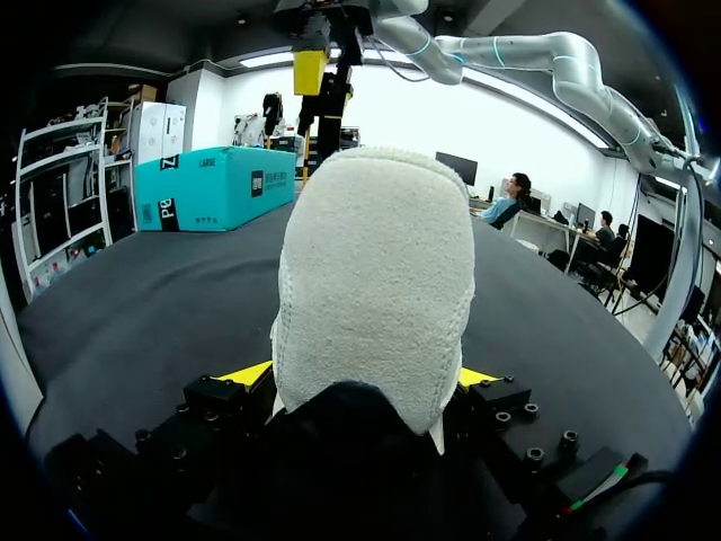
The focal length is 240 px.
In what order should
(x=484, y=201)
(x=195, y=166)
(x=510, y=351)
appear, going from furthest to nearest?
1. (x=484, y=201)
2. (x=195, y=166)
3. (x=510, y=351)

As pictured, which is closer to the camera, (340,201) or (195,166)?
(340,201)

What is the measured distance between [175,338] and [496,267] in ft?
1.38

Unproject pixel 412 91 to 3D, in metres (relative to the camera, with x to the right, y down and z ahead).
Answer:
(0.726, -2.463, 2.420)

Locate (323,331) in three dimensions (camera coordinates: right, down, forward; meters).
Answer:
(-0.010, 0.016, 0.065)

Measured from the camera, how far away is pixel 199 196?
0.34m

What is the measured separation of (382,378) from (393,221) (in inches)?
1.73

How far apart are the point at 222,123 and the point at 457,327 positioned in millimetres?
4099

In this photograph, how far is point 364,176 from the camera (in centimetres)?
6.3

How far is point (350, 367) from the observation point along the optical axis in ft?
0.21

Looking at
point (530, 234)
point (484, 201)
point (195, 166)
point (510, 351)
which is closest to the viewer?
point (510, 351)

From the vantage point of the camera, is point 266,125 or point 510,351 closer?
point 510,351

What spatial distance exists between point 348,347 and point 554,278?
0.45 meters

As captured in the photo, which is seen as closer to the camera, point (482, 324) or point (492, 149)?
point (482, 324)

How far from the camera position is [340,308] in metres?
0.06

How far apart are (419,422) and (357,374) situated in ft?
0.09

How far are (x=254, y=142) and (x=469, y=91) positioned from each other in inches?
125.28

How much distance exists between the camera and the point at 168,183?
330mm

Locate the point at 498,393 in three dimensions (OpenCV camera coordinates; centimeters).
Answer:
(4.6, 3.8, 6.1)

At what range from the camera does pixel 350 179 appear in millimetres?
64

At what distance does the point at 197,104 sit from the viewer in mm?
2055

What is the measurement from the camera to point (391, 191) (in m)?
0.06

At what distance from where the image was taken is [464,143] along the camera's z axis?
2.66 metres
